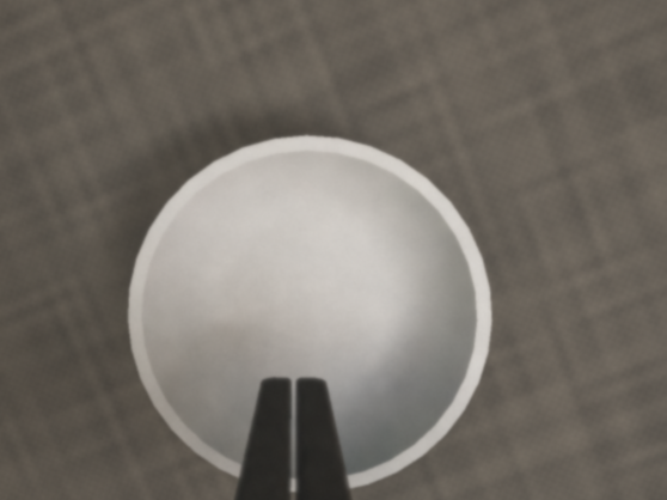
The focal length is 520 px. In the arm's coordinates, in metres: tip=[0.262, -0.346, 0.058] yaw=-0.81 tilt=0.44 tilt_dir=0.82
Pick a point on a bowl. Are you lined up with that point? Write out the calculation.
Bowl: at (311, 302)
Where the gripper would land: (296, 351)
Gap right in the picture ≈ 0.003 m
Gap up in the picture ≈ 0.012 m
Picture right, in the arm's axes = (cos(yaw), sin(yaw)) = (cos(-0.81), sin(-0.81)) = (0.689, -0.724)
Picture up, in the arm's axes = (-sin(yaw), cos(yaw)) = (0.724, 0.689)
Move = gap right × picture right + gap up × picture up = 0.003 × (0.689, -0.724) + 0.012 × (0.724, 0.689) = (0.011, 0.006) m
Target = tip + move = (0.262, -0.346) + (0.011, 0.006) = (0.273, -0.340) m
Length of the move = √(0.011² + 0.006²) = 0.013 m
Lined up (within 0.02 m)? 0.013 < 0.02, so yes
